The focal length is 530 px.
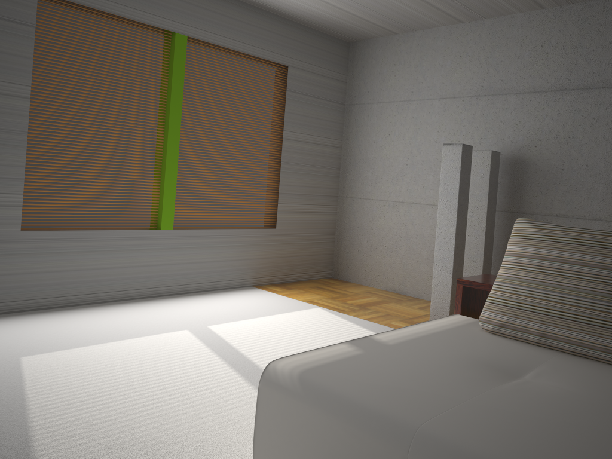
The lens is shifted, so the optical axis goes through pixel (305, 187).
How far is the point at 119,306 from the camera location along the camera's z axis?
473cm

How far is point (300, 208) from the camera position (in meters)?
6.54

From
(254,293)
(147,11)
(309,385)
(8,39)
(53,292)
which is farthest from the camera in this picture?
(254,293)

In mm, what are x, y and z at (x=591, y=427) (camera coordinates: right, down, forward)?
(895, 752, 1653)

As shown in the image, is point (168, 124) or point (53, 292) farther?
point (168, 124)

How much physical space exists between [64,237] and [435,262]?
331cm

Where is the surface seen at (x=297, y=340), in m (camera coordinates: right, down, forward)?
(-0.06, 1.19, 4.09)

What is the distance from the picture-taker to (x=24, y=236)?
4283mm

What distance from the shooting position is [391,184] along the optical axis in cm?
645

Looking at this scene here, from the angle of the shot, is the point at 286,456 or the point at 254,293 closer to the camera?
the point at 286,456

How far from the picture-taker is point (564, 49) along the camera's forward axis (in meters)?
5.12

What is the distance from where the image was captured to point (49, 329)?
3903 mm

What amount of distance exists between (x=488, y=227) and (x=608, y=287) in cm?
287

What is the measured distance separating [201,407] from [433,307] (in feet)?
9.02

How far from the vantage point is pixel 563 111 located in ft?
16.7

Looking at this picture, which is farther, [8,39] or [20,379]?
[8,39]

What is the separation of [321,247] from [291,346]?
9.78 ft

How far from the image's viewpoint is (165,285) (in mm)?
5241

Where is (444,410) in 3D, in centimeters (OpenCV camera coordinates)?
(45, 72, 170)

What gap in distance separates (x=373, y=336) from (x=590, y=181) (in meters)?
3.43

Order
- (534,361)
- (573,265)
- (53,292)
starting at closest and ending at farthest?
(534,361) → (573,265) → (53,292)

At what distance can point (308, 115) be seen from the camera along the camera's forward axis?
21.5 feet

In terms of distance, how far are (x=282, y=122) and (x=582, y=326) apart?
4.46 meters
